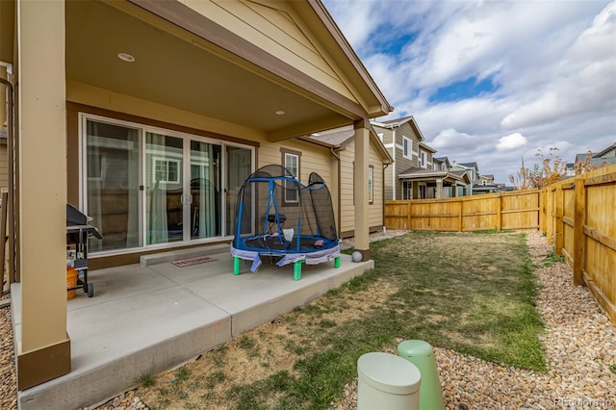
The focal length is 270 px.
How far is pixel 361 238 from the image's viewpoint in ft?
16.4

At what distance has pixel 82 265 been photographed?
2936mm

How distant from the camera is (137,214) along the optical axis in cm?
455

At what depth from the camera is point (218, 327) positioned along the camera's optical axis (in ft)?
8.21

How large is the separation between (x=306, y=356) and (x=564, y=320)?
2.97 m

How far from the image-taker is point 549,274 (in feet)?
15.6

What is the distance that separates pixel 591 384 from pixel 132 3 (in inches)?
176

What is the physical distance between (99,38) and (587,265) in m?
6.61

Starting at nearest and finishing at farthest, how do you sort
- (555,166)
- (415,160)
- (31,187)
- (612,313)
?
(31,187)
(612,313)
(555,166)
(415,160)

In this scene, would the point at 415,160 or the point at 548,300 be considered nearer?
the point at 548,300

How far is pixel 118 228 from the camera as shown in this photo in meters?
4.36

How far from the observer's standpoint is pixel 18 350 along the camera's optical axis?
162 cm

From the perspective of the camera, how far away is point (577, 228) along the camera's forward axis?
4.00 meters

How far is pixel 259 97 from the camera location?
172 inches

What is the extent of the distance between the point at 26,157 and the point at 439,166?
28006 mm

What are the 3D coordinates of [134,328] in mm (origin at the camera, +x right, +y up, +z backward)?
(-1464, -1042, -2287)

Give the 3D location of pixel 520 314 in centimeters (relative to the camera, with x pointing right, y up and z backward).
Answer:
(256, -132, -327)

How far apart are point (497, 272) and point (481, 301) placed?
5.96 feet

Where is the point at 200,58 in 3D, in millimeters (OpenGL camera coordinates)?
(-1250, 1709, -3160)

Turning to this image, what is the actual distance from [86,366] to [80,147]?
3363 mm

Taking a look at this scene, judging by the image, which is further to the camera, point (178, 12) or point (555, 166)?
point (555, 166)

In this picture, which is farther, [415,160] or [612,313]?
[415,160]

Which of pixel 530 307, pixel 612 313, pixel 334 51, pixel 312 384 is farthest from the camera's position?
pixel 334 51
